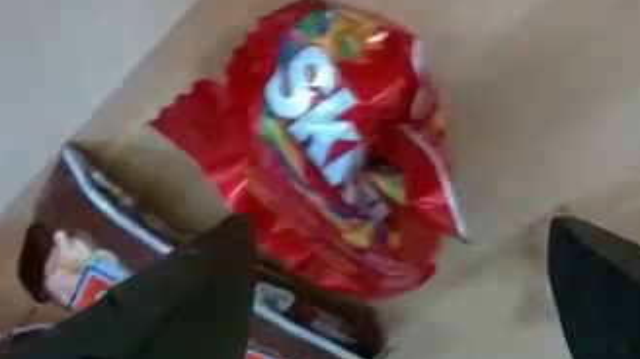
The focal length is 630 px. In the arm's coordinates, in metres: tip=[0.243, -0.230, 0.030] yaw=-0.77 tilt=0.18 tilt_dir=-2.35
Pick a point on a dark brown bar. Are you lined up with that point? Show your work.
Dark brown bar: pixel (118, 233)
Going straight down, the gripper lands at: (400, 201)
Offset right in the image ≈ -0.060 m
Offset up in the image ≈ -0.016 m
Image right, in the arm's axes = (cos(yaw), sin(yaw)) = (cos(-0.77), sin(-0.77)) = (0.718, -0.696)
Image up, in the arm's axes = (-sin(yaw), cos(yaw)) = (0.696, 0.718)
Move = offset right × image right + offset up × image up = -0.060 × (0.718, -0.696) + (-0.016) × (0.696, 0.718) = (-0.054, 0.030) m
Goal = tip + move = (0.243, -0.230) + (-0.054, 0.030) = (0.189, -0.200) m
Length of the move = √((-0.054)² + 0.030²) = 0.062 m
Lined up (within 0.02 m)? 0.062 ≥ 0.02, so no
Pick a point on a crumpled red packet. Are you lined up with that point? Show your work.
Crumpled red packet: pixel (332, 147)
Going straight down, the gripper lands at: (400, 201)
Offset right in the image ≈ -0.012 m
Offset up in the image ≈ 0.016 m
Image right, in the arm's axes = (cos(yaw), sin(yaw)) = (cos(-0.77), sin(-0.77)) = (0.718, -0.696)
Image up, in the arm's axes = (-sin(yaw), cos(yaw)) = (0.696, 0.718)
Move = offset right × image right + offset up × image up = -0.012 × (0.718, -0.696) + 0.016 × (0.696, 0.718) = (0.003, 0.020) m
Goal = tip + move = (0.243, -0.230) + (0.003, 0.020) = (0.246, -0.210) m
Length of the move = √(0.003² + 0.020²) = 0.02022 m
Lined up (within 0.02 m)? 0.02022 ≥ 0.02, so no
